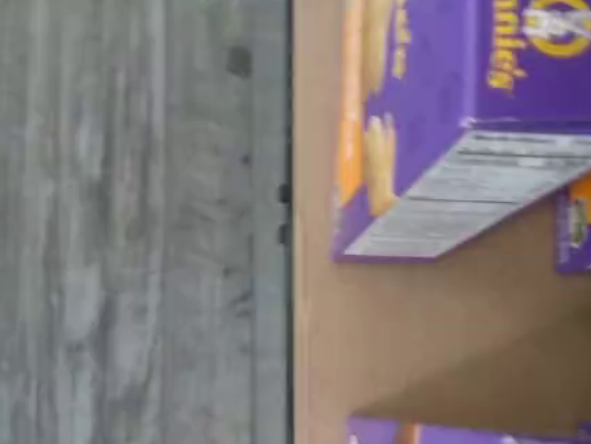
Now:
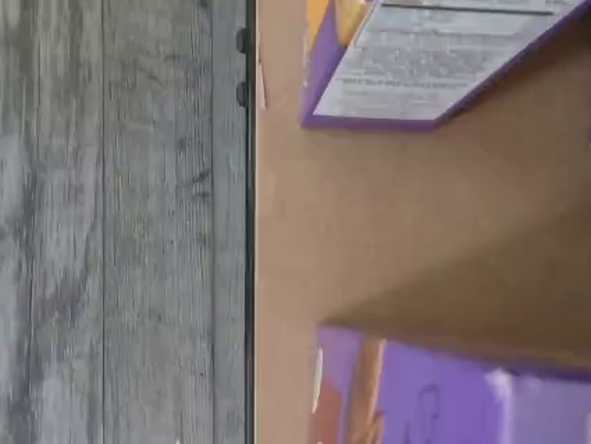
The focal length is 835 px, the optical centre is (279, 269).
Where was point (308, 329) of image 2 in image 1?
[339, 421]
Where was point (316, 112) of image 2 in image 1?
[346, 252]
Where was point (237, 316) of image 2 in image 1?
[273, 413]
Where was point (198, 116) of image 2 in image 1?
[240, 249]
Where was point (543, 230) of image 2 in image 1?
[522, 341]
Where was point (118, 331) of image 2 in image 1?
[176, 427]
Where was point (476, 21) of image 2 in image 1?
[467, 206]
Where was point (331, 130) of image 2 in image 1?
[354, 263]
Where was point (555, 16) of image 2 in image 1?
[519, 204]
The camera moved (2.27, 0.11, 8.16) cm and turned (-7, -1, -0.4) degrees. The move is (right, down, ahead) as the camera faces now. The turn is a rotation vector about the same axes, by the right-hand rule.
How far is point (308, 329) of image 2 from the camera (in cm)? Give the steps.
Same point in image 1: (339, 421)
Lens distortion: small
With the camera's turn undone = (339, 421) rotated by (7, 1, 0.4) degrees = (352, 318)
Shift in x = 352 - 308 = 44 px
Pixels from centre = 352 - 279 = 73 px
Depth = (focal length * move right - pixels from centre * move ahead) / shift = (835 * 2.27 - 73 * 8.16) / 44 = (1895.45 - 595.68) / 44 = 1299.77 / 44 = 29.5 cm
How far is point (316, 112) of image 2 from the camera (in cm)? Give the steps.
Same point in image 1: (346, 252)
Lens distortion: small
With the camera's turn undone = (346, 252) rotated by (7, 1, 0.4) degrees = (362, 150)
Shift in x = 362 - 316 = 46 px
Pixels from centre = 362 - 279 = 83 px
Depth = (focal length * move right - pixels from centre * move ahead) / shift = (835 * 2.27 - 83 * 8.16) / 46 = (1895.45 - 677.28) / 46 = 1218.17 / 46 = 26.5 cm
